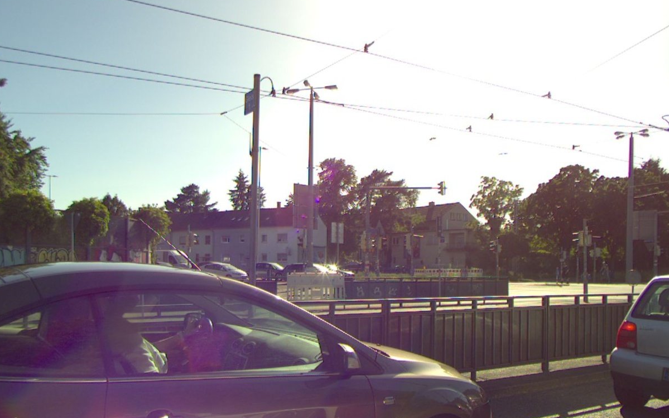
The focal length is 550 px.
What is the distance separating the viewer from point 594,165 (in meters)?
83.6

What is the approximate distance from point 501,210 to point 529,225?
25.4ft

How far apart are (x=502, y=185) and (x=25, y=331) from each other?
3066 inches

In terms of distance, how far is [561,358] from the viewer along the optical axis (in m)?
8.14

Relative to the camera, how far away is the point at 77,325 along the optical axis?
2861 millimetres

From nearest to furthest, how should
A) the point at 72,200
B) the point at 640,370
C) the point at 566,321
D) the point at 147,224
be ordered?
the point at 640,370, the point at 566,321, the point at 72,200, the point at 147,224

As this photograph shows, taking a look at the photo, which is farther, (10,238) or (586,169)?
(586,169)

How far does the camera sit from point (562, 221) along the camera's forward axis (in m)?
70.0

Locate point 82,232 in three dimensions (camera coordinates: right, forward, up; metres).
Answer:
(-11.30, 23.49, -0.99)

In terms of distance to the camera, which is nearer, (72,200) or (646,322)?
(646,322)

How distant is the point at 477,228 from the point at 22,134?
2289 inches

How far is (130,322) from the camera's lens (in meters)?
3.13

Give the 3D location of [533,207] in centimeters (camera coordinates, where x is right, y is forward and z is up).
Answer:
(2439, 7165, -6)

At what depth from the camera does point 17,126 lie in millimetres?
45352

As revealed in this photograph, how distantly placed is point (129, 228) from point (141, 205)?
1.55 meters

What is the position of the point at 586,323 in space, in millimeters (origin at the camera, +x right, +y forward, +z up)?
(3603, 8293, -1614)

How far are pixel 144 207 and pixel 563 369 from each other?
25.5 metres

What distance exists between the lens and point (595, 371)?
7629 mm

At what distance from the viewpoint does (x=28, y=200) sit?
20910 mm

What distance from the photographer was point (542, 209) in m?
73.3

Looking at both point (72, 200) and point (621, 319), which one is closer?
point (621, 319)

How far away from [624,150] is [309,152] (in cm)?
3229

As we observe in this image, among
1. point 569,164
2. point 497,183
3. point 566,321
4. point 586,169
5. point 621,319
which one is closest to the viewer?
point 621,319
